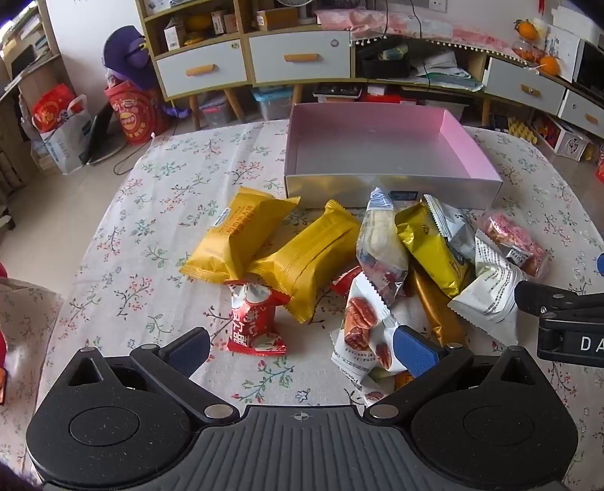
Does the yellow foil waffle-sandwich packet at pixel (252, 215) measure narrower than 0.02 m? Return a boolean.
False
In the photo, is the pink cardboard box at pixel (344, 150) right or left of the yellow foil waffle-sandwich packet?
Right
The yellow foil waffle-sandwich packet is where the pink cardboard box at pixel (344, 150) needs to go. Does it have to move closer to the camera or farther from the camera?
Closer
